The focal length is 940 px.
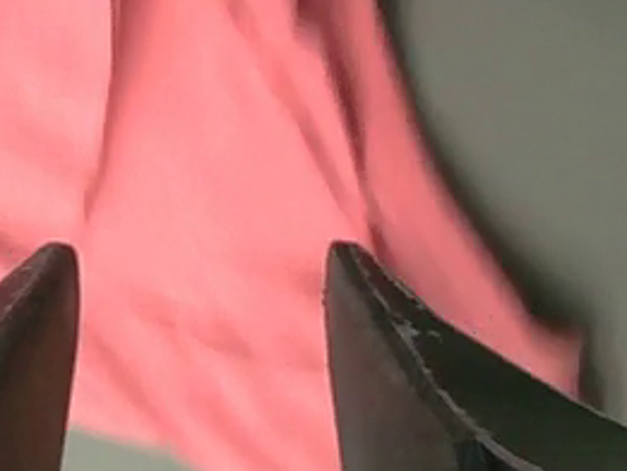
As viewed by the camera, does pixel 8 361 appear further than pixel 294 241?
No

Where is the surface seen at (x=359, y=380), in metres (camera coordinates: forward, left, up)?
(0.114, -0.005, -0.017)

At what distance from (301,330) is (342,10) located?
0.330 feet

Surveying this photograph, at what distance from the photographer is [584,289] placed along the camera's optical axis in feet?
0.735

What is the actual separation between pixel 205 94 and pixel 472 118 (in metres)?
0.073

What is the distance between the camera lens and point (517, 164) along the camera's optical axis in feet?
0.706

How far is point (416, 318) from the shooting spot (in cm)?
11.3

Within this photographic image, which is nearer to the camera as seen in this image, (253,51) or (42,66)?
(253,51)

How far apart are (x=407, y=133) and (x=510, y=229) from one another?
3.3 cm

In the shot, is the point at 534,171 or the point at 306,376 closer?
the point at 534,171

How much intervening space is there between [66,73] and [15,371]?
193mm

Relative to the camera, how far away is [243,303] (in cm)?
28.2

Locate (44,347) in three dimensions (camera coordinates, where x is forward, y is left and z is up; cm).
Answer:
(11.0, 3.1, -1.3)

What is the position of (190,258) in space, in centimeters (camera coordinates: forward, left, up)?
(28.4, 3.7, -0.7)

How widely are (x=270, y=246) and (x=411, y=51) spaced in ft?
0.250

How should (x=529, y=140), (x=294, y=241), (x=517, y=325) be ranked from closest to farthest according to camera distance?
(x=529, y=140) < (x=517, y=325) < (x=294, y=241)

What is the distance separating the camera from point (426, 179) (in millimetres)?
225

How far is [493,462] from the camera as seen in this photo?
0.072 m

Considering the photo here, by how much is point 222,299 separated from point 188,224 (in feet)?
0.084

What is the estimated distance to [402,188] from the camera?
231 millimetres

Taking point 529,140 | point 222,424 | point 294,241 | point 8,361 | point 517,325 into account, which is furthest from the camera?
point 222,424

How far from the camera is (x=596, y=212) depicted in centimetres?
21.1

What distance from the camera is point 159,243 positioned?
0.289 metres
